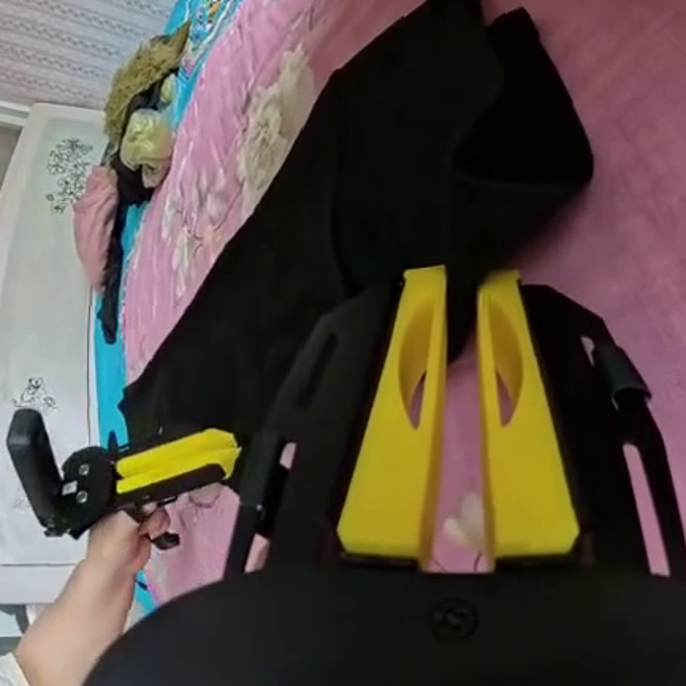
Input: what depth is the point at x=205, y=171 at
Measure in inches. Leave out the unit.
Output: 23.3
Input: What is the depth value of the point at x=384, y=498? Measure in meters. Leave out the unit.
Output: 0.070
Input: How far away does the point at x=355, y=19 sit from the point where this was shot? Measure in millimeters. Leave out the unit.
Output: 295
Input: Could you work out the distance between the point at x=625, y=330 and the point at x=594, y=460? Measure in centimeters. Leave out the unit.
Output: 8.6
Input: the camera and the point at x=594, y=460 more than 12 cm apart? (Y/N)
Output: N.
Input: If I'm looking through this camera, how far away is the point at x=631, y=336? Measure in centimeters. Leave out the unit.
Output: 12.6
